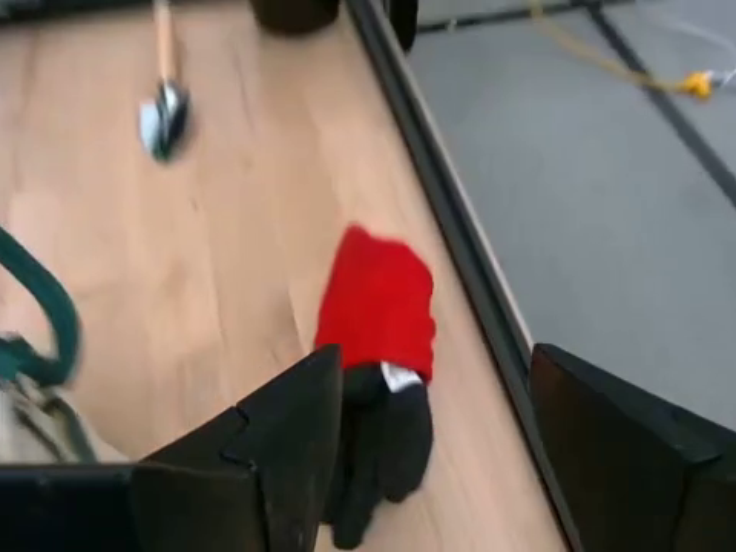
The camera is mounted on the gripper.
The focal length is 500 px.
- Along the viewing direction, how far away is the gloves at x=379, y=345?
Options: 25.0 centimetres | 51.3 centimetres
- 25.0 centimetres
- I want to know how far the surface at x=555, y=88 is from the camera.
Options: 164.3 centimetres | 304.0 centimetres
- 164.3 centimetres
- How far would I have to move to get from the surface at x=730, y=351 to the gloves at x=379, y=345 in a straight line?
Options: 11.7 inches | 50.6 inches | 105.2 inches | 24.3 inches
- 50.6 inches
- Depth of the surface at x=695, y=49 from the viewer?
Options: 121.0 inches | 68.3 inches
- 68.3 inches
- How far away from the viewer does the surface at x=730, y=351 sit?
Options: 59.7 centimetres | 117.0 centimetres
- 117.0 centimetres
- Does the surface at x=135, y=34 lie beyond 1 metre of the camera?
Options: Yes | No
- No
